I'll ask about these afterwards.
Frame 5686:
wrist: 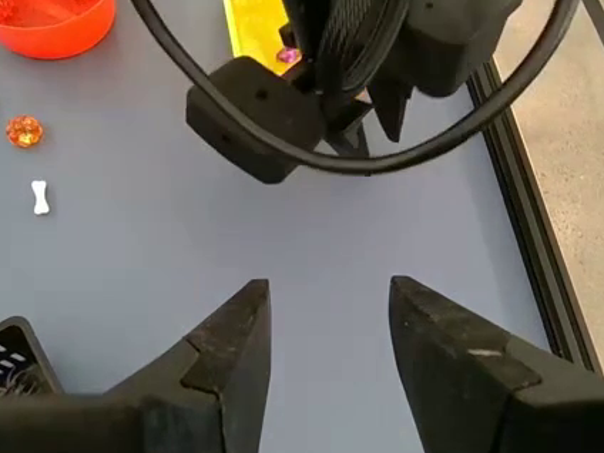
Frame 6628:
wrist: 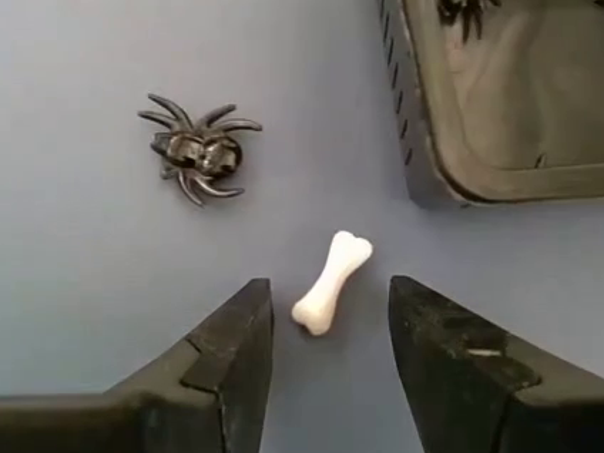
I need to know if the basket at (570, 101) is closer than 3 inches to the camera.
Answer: No.
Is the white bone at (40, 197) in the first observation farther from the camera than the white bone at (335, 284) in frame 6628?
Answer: Yes.
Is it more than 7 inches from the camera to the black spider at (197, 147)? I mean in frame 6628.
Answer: No.
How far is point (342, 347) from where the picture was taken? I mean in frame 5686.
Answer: 12.6 inches.
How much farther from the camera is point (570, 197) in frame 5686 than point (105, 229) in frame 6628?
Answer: 50.4 inches.
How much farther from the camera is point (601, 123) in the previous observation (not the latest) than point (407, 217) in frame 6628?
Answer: 55.4 inches.
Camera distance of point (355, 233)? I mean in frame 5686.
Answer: 13.9 inches.
